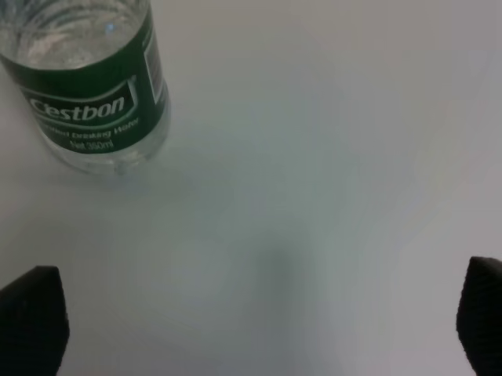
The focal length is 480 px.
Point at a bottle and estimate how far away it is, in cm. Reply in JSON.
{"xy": [90, 87], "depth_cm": 15.6}
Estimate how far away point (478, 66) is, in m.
0.273
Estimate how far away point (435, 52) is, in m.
0.274
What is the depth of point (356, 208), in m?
0.219
